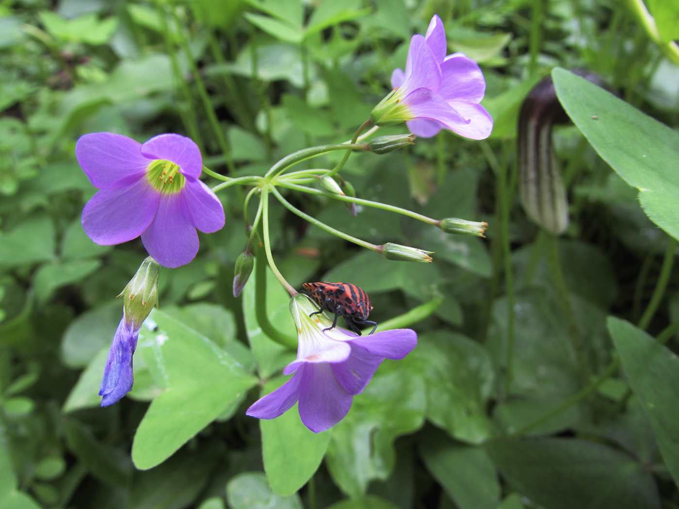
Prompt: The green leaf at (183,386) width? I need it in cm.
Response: about 2.1 centimetres

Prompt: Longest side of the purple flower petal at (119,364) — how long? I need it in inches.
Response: about 0.4 inches

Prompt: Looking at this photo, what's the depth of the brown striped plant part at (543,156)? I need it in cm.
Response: about 10.5 centimetres

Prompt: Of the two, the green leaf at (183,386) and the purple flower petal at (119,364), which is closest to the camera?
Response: the purple flower petal

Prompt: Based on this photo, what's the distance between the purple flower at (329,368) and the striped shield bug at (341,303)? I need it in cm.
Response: about 0.8 centimetres

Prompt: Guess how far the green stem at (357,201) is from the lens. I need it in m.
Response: about 0.067 metres

